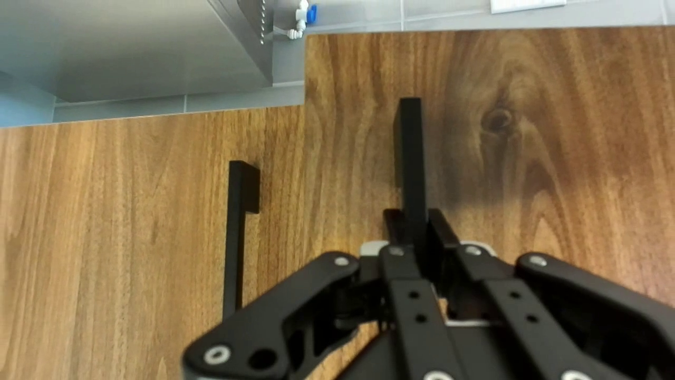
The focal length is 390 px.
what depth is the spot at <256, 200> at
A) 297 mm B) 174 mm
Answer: A
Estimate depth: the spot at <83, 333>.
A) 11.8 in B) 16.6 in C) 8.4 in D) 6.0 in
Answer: A
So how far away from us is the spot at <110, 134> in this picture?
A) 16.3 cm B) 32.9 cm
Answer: B
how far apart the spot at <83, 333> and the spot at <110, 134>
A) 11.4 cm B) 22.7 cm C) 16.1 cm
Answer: C
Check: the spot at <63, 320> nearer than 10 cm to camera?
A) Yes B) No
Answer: B
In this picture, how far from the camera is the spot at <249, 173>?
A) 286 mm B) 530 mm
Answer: A
